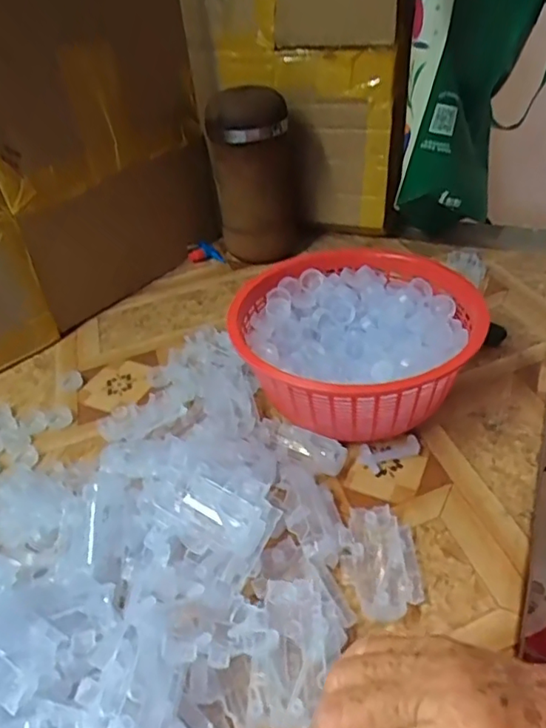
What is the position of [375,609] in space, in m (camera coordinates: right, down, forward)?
(0.057, 0.137, 0.322)

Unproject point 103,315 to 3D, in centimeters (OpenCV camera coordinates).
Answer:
(-18.1, -5.2, 62.2)

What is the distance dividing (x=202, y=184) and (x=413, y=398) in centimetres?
43.7

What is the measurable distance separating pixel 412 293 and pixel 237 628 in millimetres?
306

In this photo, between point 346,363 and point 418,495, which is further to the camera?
point 346,363

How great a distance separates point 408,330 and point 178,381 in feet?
0.644

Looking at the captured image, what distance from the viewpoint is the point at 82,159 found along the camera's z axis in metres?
0.566

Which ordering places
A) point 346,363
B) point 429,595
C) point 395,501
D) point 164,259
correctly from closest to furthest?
point 429,595 < point 395,501 < point 346,363 < point 164,259

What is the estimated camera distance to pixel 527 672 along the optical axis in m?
0.246

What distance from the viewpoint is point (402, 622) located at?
322 mm

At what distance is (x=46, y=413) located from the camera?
0.486 metres

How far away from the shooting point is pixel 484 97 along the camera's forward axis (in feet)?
2.546

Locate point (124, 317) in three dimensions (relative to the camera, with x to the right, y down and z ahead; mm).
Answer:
(-158, -50, 618)

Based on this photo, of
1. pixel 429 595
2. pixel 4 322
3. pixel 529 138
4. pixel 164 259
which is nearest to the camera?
pixel 429 595

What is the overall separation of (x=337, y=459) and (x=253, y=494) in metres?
0.086

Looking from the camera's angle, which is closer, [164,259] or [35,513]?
[35,513]

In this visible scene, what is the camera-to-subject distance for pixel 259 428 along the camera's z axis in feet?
1.435

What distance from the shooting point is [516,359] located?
502mm

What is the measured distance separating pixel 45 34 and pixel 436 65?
38.2 centimetres

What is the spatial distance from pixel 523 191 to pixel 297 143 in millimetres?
786

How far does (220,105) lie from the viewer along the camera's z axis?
578 mm

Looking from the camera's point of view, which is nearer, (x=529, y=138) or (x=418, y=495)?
(x=418, y=495)

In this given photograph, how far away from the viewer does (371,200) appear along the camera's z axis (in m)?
0.714
